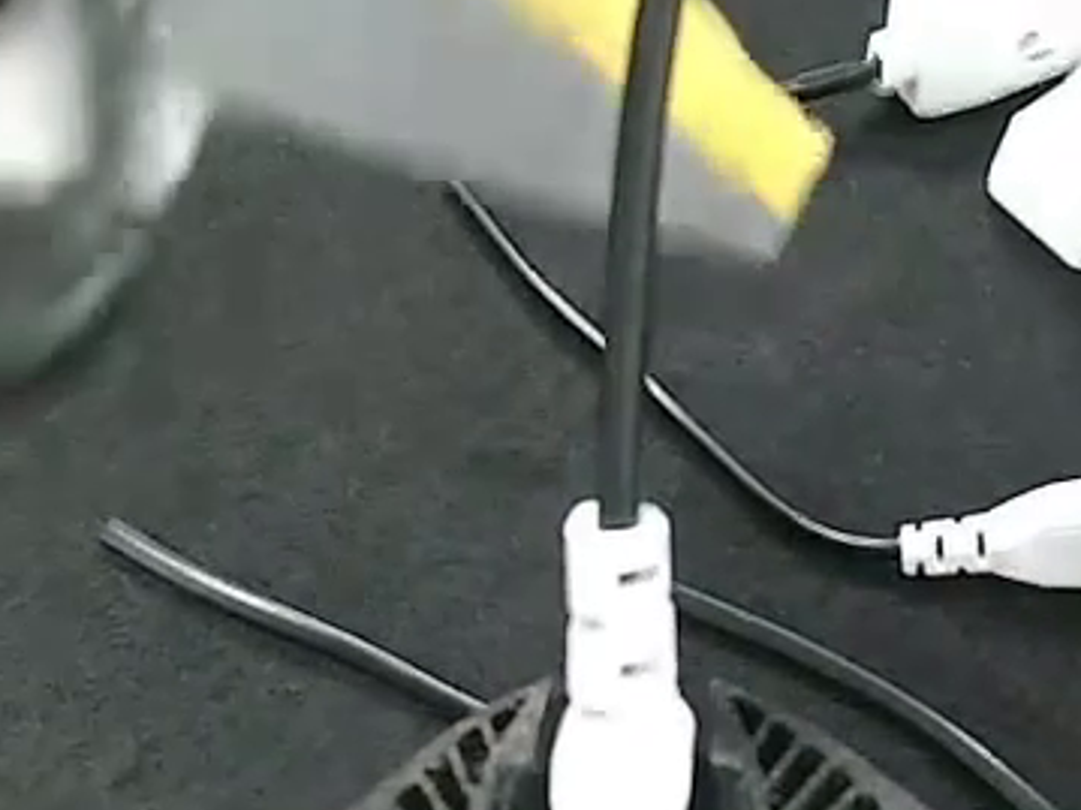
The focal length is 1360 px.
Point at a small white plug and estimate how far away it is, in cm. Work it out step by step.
Position in the image: (1061, 537)
Edges: (1047, 586), (1061, 479)
Apparent size = √((1061 − 1047)² + (586 − 479)²) = 108 px
Real size ≈ 1.9 cm
Depth = focal length × real size ÷ apparent size = 1360 × 1.9 ÷ 108 = 23.9 cm
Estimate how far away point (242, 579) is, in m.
0.242
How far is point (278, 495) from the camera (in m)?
0.249
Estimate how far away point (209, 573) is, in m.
0.240
